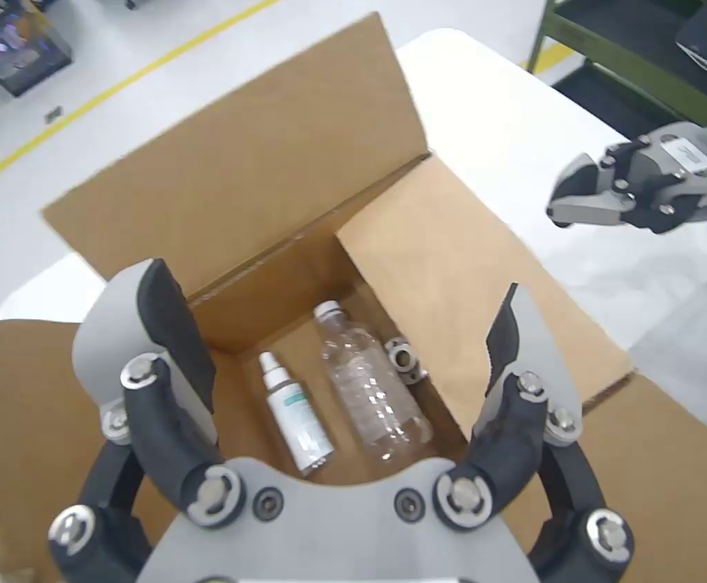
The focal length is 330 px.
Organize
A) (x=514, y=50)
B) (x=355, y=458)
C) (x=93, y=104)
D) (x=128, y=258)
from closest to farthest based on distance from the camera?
(x=128, y=258), (x=355, y=458), (x=514, y=50), (x=93, y=104)

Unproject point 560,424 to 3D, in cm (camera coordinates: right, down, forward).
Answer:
(5.0, 3.2, 8.2)

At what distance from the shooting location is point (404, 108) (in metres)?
0.270

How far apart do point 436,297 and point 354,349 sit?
0.468 ft

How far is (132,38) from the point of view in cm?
189.9

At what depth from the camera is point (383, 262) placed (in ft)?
0.976

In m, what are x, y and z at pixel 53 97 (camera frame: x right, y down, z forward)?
(-1.868, -1.201, 1.818)

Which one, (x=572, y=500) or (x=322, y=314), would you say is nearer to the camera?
(x=572, y=500)

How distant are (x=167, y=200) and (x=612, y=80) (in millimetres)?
1436

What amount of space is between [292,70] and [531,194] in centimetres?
37.1

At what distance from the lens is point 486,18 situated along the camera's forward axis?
4.928 feet

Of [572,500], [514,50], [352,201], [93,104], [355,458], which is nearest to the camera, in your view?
[572,500]

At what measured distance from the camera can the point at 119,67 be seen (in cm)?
180.6

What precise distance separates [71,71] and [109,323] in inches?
114.48

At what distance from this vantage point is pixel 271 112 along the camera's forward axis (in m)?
0.236

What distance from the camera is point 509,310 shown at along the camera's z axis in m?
0.109

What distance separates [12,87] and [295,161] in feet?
9.701

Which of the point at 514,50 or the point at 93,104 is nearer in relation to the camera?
the point at 514,50

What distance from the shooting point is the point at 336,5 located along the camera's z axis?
170.3 cm

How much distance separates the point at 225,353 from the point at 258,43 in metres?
1.950

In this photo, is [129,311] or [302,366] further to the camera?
[302,366]

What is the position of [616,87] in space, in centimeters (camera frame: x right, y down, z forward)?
(86.9, -66.8, 102.3)

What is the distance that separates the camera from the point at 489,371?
25.2 centimetres
